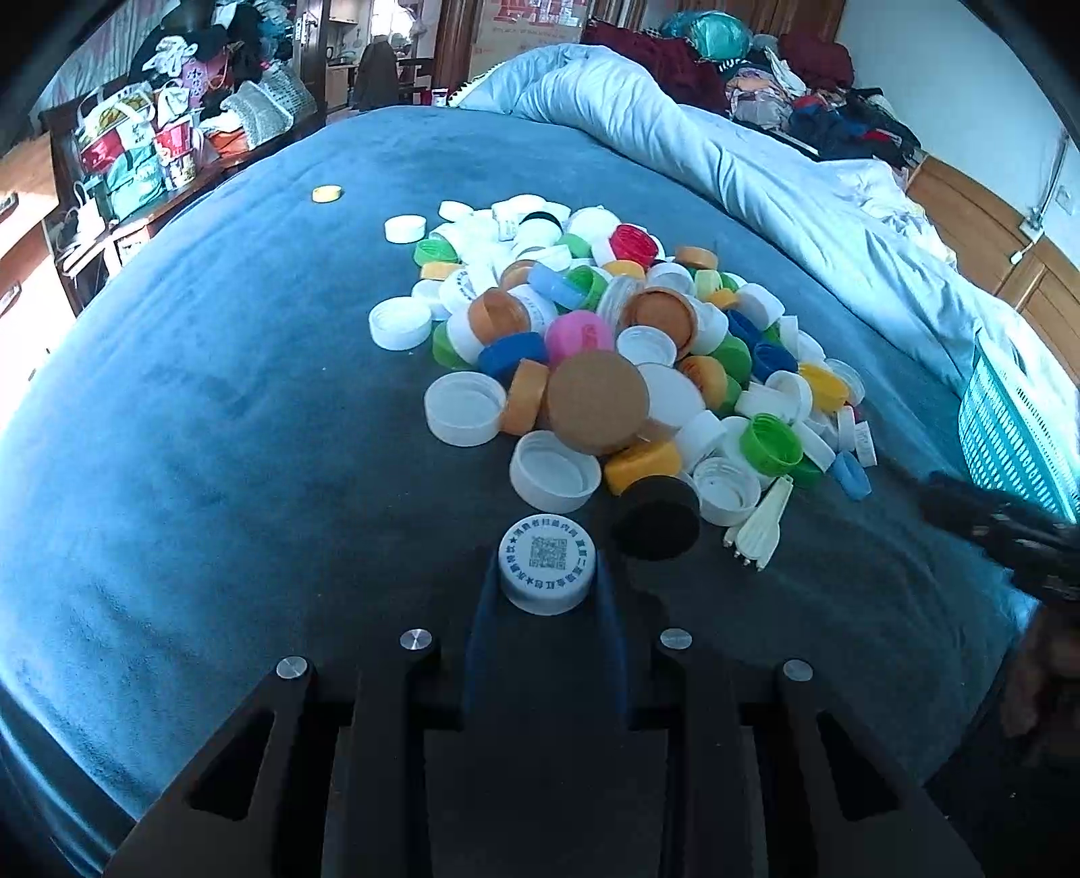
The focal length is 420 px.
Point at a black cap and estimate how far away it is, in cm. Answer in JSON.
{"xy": [659, 517], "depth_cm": 13.2}
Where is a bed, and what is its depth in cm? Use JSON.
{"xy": [203, 405], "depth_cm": 14.9}
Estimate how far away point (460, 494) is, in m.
0.146
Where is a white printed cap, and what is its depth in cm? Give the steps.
Location: (547, 564)
Opposite edges: (498, 564), (596, 564)
Span in the image = 596 - 498 = 98 px
True span ≈ 2.8 cm
Depth = focal length · true span / span in the image = 420 · 2.8 / 98 = 12.0 cm
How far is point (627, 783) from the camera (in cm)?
9.3
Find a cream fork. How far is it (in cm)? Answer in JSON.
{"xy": [760, 523], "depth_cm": 15.1}
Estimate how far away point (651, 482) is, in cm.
13.5
